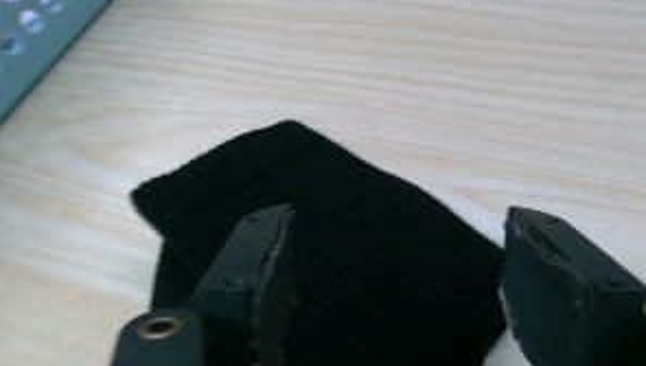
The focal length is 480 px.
> Distance from the spot at [106, 329] to the black sock at pixel [353, 268] in cm? Answer in JSON.
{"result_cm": 8.5}
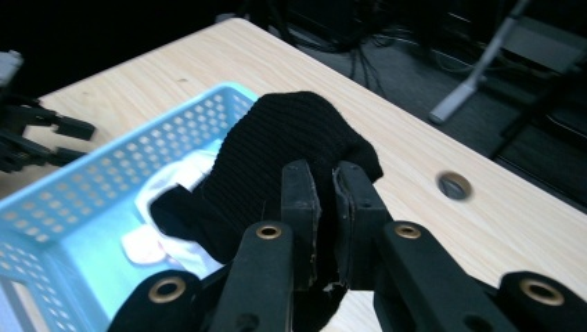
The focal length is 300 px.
> Distance from the black sock at pixel [277, 157] to the spot at [375, 76] in cm? Answer in JSON.
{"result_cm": 154.9}
